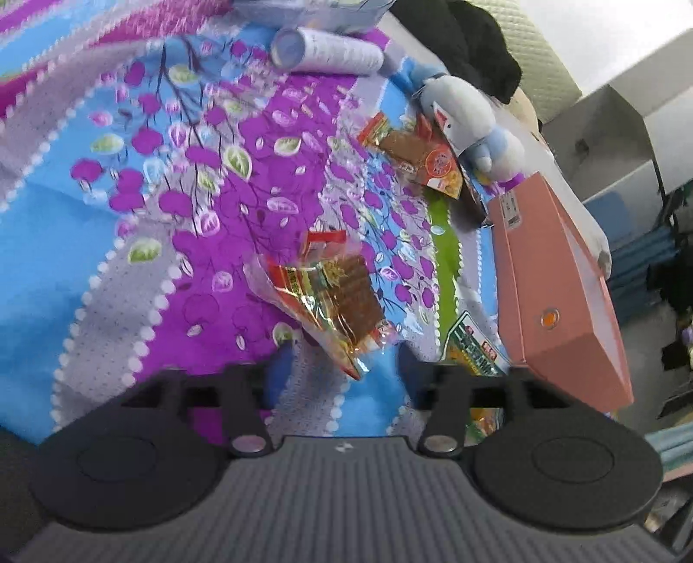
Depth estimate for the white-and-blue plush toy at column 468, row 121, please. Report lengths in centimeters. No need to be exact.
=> It's 45 centimeters away.
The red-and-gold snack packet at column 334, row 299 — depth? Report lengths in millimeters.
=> The depth is 195 millimeters.
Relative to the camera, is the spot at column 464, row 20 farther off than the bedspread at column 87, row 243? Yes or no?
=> yes
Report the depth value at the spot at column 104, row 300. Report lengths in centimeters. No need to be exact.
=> About 12 centimeters.
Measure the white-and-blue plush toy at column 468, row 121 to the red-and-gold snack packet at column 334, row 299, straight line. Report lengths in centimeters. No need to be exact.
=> The distance is about 41 centimeters.
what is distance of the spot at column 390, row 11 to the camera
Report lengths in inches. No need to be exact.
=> Estimated at 23 inches.
